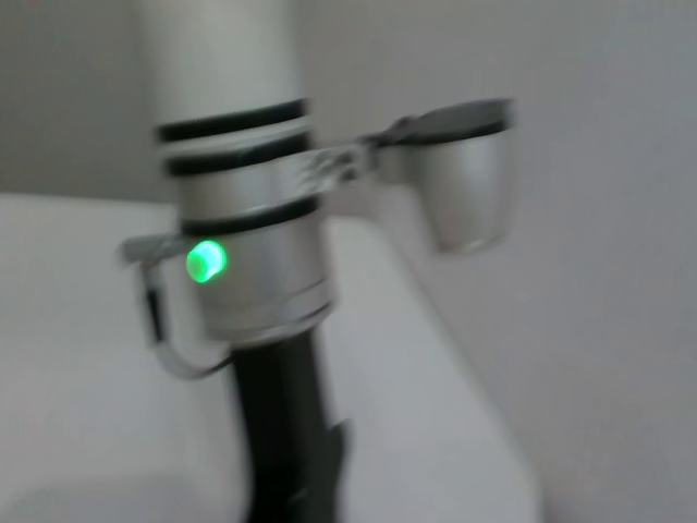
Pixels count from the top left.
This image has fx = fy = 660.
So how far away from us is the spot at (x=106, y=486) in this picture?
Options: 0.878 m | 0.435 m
0.435 m
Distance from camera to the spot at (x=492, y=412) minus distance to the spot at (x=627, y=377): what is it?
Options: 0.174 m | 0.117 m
0.117 m
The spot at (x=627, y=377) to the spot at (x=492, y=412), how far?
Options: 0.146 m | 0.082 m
0.146 m
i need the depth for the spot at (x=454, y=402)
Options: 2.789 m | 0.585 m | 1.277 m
0.585 m
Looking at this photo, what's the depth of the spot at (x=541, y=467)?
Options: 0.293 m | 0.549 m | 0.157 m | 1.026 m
0.549 m
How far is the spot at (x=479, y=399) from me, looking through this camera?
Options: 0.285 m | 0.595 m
0.595 m
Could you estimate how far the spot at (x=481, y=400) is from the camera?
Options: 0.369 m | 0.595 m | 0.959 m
0.595 m
